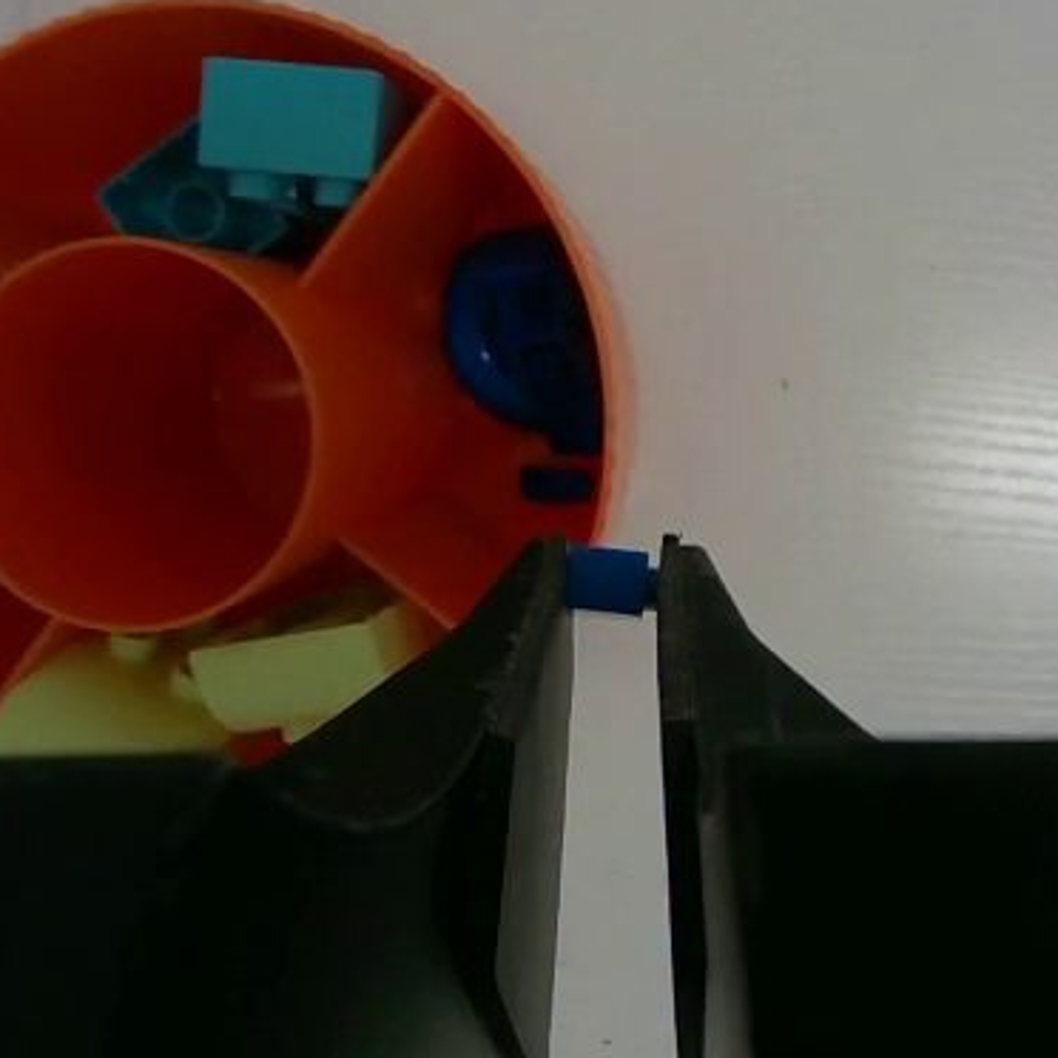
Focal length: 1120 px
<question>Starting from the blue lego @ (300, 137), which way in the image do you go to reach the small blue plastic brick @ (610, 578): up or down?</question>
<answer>Down.</answer>
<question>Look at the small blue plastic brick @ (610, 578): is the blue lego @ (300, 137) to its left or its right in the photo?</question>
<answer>Left.</answer>
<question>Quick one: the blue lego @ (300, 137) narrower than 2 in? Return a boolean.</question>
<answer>True</answer>
